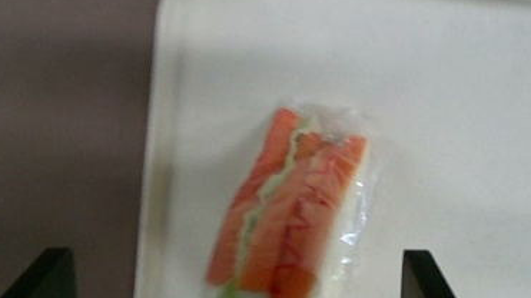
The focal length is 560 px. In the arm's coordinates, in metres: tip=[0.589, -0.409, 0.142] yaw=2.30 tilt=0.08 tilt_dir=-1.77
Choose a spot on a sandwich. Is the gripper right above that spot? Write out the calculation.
Sandwich: pixel (292, 255)
Where the gripper would land: (268, 168)
Offset right in the picture ≈ 0.013 m
Offset up in the picture ≈ -0.021 m
Picture right, in the arm's axes = (cos(yaw), sin(yaw)) = (cos(2.30), sin(2.30)) = (-0.666, 0.746)
Picture up, in the arm's axes = (-sin(yaw), cos(yaw)) = (-0.746, -0.666)
Move = offset right · picture right + offset up · picture up = 0.013 · (-0.666, 0.746) + (-0.021) · (-0.746, -0.666) = (0.007, 0.024) m
Target = tip + move = (0.589, -0.409) + (0.007, 0.024) = (0.596, -0.385) m
Length of the move = √(0.007² + 0.024²) = 0.025 m
Lined up (within 0.02 m)? 0.025 ≥ 0.02, so no
